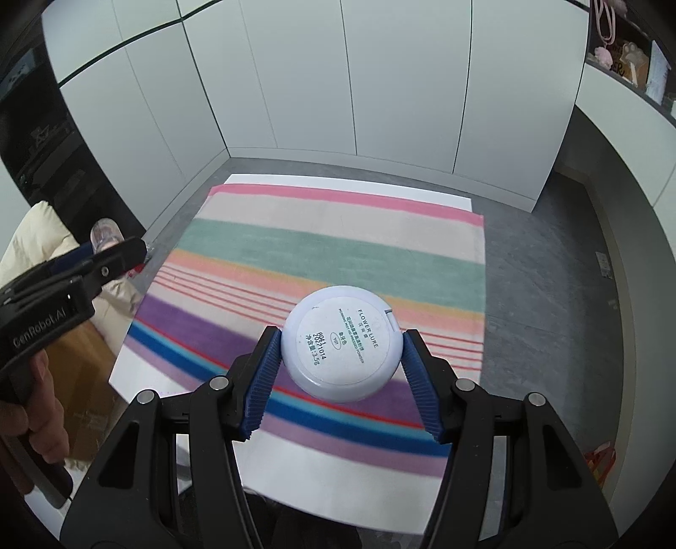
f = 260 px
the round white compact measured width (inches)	2
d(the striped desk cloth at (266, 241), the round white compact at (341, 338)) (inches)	14
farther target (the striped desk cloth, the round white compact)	striped desk cloth
